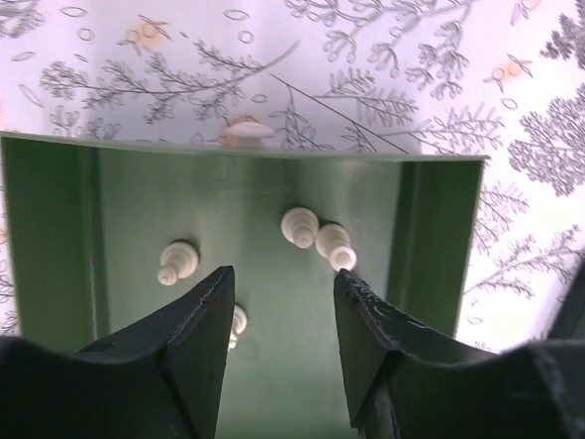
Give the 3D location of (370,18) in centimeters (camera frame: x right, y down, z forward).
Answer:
(3.9, -10.1, 19.6)

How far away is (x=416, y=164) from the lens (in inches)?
7.97

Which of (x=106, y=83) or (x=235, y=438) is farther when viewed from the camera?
(x=235, y=438)

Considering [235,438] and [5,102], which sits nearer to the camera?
[5,102]

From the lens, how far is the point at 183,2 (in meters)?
0.190

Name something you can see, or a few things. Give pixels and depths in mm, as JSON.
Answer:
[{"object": "tray floor", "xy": [277, 330], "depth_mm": 222}]

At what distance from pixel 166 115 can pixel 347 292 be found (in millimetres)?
138

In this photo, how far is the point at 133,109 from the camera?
0.647ft

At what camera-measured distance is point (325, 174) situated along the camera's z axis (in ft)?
0.679

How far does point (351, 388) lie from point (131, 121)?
0.547 ft

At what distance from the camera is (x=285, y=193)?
8.17 inches

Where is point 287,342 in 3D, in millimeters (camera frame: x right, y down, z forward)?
(-3, 71, 223)

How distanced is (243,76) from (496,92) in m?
0.134

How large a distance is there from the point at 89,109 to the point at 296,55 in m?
0.109

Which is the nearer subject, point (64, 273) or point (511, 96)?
point (64, 273)

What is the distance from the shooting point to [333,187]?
0.208m

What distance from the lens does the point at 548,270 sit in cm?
22.5

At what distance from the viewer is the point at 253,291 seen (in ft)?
0.711
